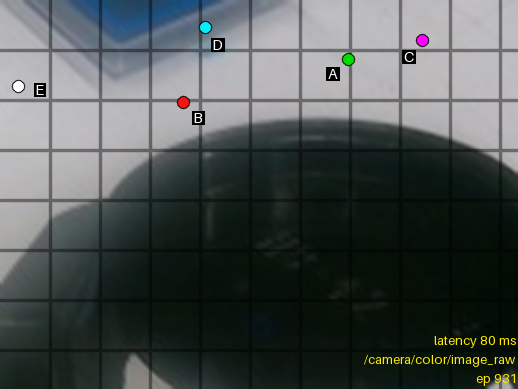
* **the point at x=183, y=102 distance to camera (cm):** 22.5
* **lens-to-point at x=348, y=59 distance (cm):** 26.3
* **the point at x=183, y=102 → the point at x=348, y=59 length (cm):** 7.1
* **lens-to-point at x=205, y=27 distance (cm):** 24.4
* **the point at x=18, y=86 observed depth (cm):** 21.2
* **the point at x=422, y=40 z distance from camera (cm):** 28.4
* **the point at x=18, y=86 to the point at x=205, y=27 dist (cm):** 6.8
